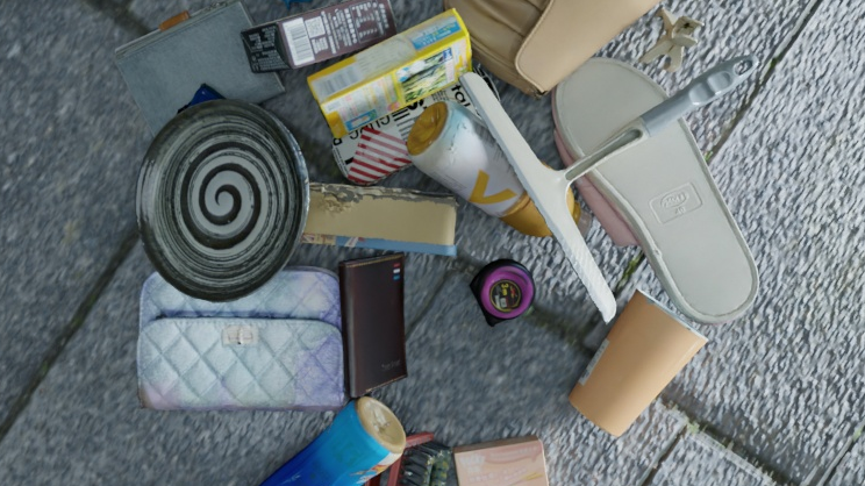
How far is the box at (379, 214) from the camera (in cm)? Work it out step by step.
Endpoints: (307, 213), (456, 226)
Real span: about 13.6 cm
Span in the image = sqrt((456 - 307)^2 + (226 - 213)^2) = 150 px
Focal length: about 1070 px
Distance from the camera = focal length * real span / span in the image = 1070 * 13.6 / 150 = 97.0 cm
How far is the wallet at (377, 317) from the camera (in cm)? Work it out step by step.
Endpoints: (370, 256), (379, 387)
Real span: about 12.0 cm
Span in the image = sqrt((379 - 370)^2 + (387 - 256)^2) = 131 px
Distance from the camera = focal length * real span / span in the image = 1070 * 12.0 / 131 = 98.0 cm
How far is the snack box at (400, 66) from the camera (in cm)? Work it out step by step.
Endpoints: (320, 109), (469, 38)
Real span: about 14.4 cm
Span in the image = sqrt((469 - 320)^2 + (109 - 38)^2) = 165 px
Distance from the camera = focal length * real span / span in the image = 1070 * 14.4 / 165 = 93.4 cm
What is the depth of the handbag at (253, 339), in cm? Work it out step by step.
Endpoints: (137, 339), (342, 339)
Real span: about 18.9 cm
Span in the image = 342 - 137 = 205 px
Distance from the camera = focal length * real span / span in the image = 1070 * 18.9 / 205 = 98.6 cm
